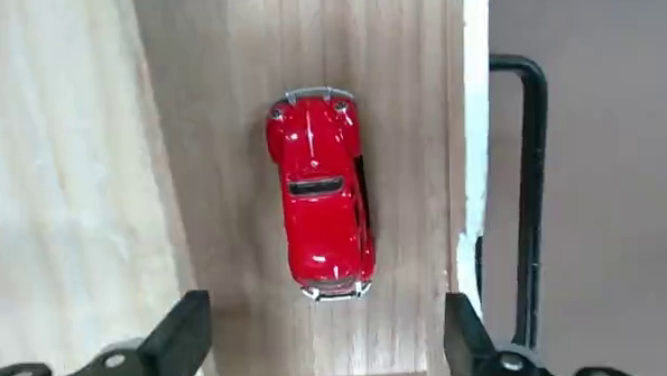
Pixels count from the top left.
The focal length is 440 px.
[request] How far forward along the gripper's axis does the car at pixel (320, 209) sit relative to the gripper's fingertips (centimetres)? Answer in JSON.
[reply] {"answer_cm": 5.3}
